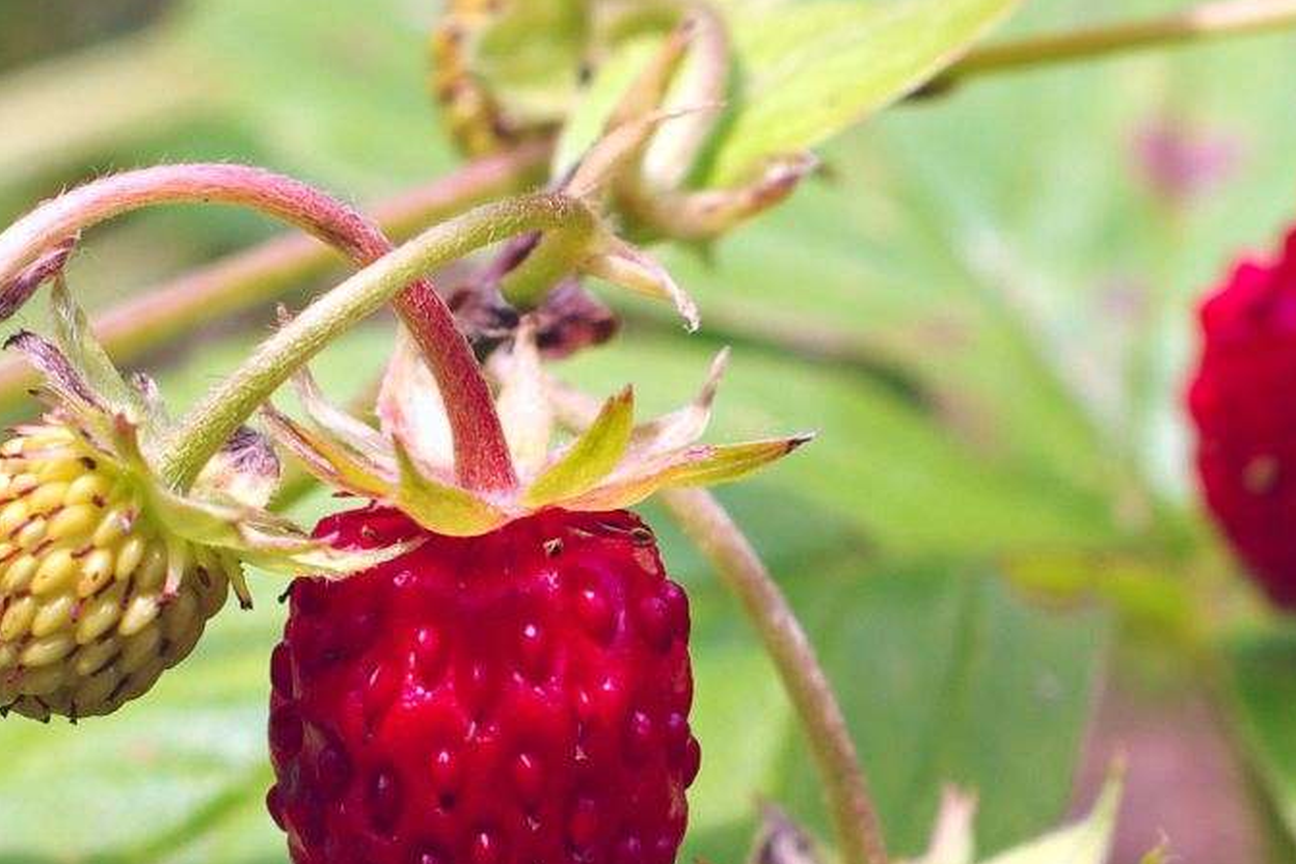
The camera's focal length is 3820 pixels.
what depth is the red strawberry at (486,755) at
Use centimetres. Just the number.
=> 11.1
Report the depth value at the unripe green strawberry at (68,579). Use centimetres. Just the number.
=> 10.4
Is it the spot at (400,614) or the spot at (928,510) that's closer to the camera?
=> spot at (400,614)
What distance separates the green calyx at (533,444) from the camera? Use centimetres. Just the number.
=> 11.4
